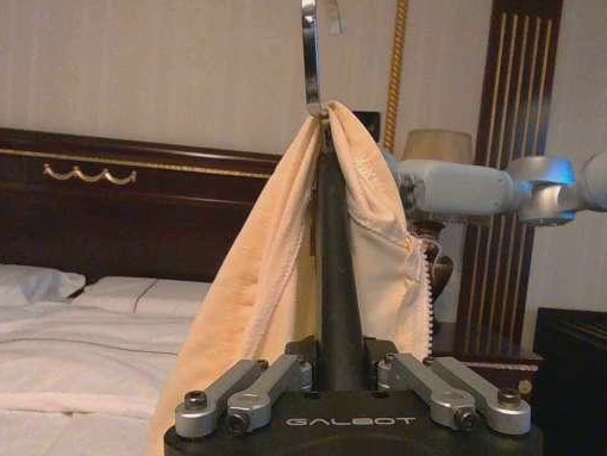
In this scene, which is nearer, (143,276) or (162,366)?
(162,366)

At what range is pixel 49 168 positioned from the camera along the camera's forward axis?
1.823 m

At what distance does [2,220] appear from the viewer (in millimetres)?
1821

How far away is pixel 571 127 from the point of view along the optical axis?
199.4 cm

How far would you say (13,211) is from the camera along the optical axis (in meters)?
1.822

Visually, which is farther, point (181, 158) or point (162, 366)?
point (181, 158)

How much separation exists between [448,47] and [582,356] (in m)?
1.330

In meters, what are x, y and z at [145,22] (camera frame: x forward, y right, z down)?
(1.881, -0.622, -0.813)

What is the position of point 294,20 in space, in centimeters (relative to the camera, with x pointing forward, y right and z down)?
(194.6, -3.6, -84.8)

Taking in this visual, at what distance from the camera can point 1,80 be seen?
6.073ft

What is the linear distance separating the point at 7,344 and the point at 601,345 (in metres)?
1.784

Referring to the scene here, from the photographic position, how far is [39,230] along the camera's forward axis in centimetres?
183.4

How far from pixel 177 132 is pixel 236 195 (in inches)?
13.76

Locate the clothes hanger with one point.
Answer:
[311, 52]

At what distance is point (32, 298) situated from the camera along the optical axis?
1.510 metres

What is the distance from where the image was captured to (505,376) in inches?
57.89

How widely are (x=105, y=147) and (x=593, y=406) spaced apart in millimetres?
2032

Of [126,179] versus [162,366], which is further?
[126,179]
